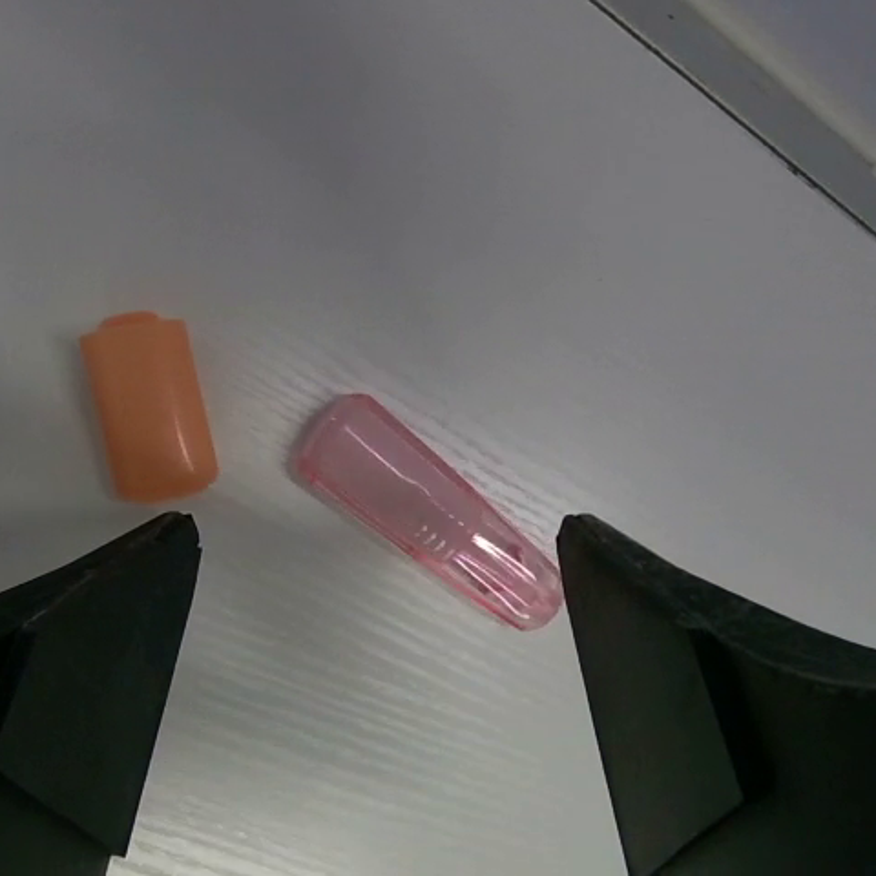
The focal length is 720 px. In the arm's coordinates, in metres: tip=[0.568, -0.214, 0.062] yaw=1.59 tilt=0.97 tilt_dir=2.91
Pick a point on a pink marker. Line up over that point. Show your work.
Pink marker: pixel (354, 457)
Going straight down, the gripper lands at: (331, 516)
Gap right in the picture ≈ 0.004 m
Gap up in the picture ≈ 0.015 m
Picture right, in the arm's axes = (cos(yaw), sin(yaw)) = (cos(1.59), sin(1.59)) = (-0.019, 1.000)
Picture up, in the arm's axes = (-sin(yaw), cos(yaw)) = (-1.000, -0.019)
Move = gap right * picture right + gap up * picture up = 0.004 * (-0.019, 1.000) + 0.015 * (-1.000, -0.019) = (-0.015, 0.004) m
Goal = tip + move = (0.568, -0.214) + (-0.015, 0.004) = (0.553, -0.210) m
Length of the move = sqrt((-0.015)^2 + 0.004^2) = 0.016 m
Lined up before the move (within 0.02 m)? 0.016 < 0.02, so yes
